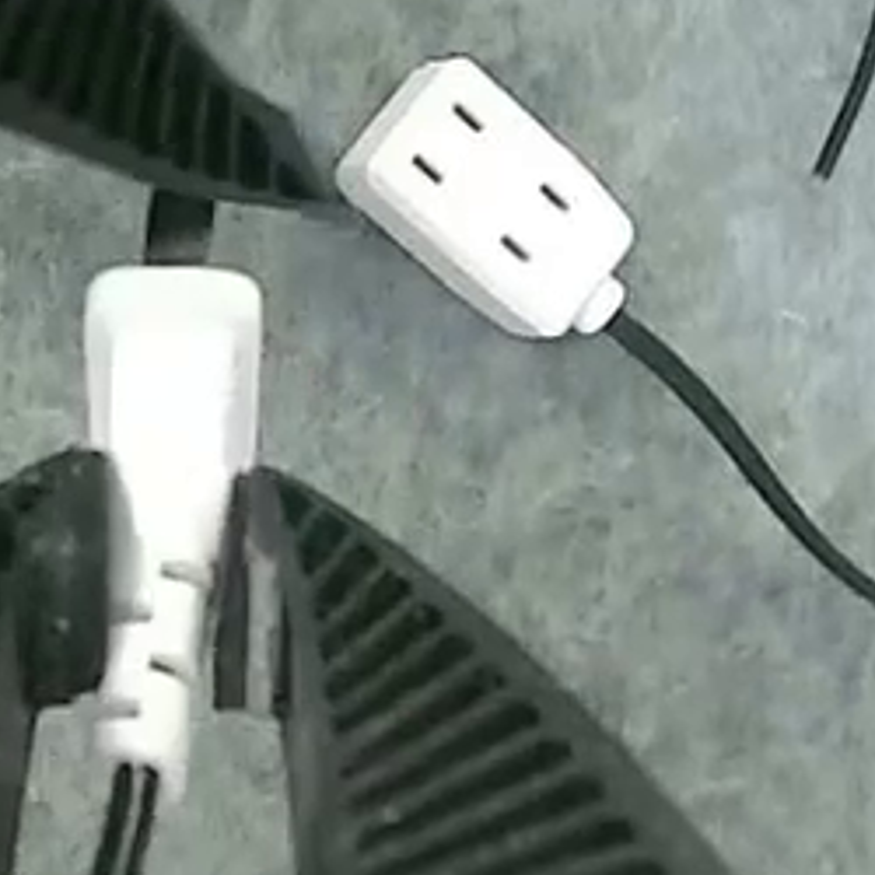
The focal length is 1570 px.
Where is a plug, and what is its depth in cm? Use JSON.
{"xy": [460, 176], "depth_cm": 27.9}
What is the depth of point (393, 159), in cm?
27.6
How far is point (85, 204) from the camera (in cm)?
28.0
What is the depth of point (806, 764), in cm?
31.4
